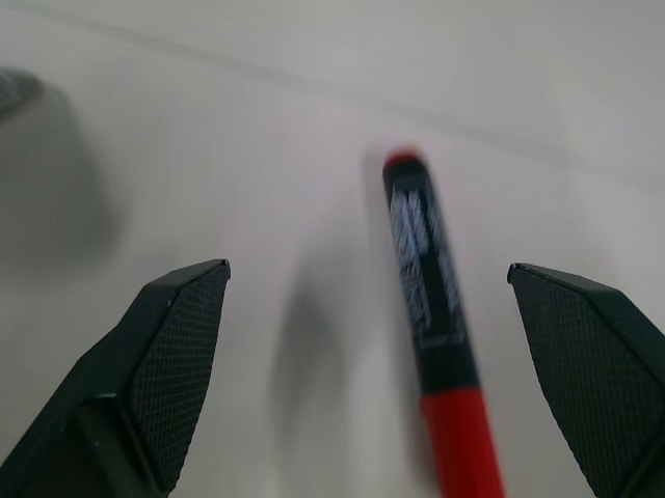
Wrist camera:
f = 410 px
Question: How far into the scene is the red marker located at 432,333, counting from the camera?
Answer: Roughly 13.0 centimetres.

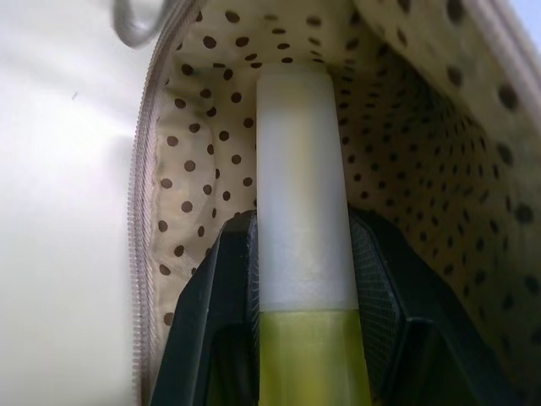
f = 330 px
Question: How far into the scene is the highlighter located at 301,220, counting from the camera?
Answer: Roughly 8.4 centimetres.

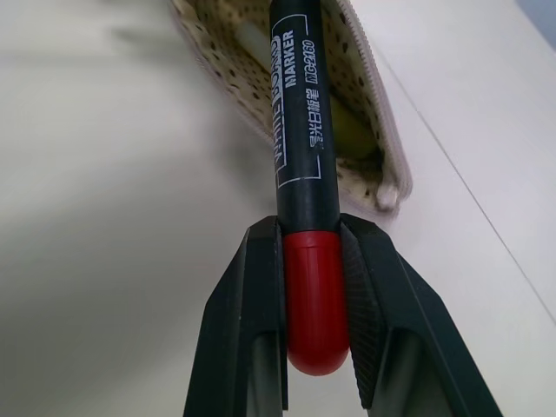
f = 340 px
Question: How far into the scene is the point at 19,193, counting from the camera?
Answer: Roughly 14.2 centimetres.

